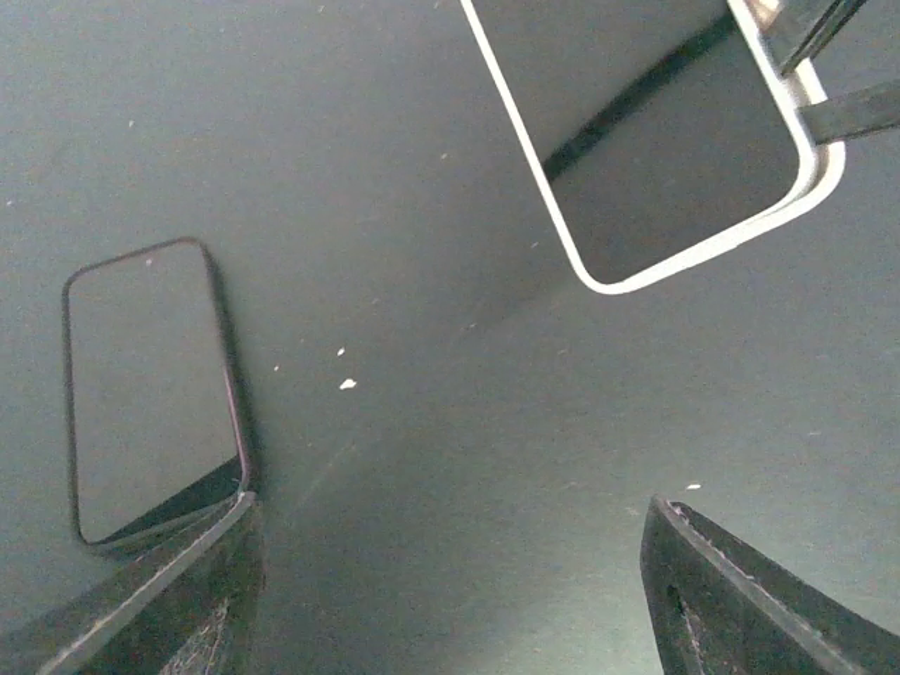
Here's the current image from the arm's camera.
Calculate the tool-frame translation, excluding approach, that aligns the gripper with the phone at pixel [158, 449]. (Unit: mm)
129 millimetres left, then 73 millimetres down
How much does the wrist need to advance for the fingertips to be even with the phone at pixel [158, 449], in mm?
119 millimetres
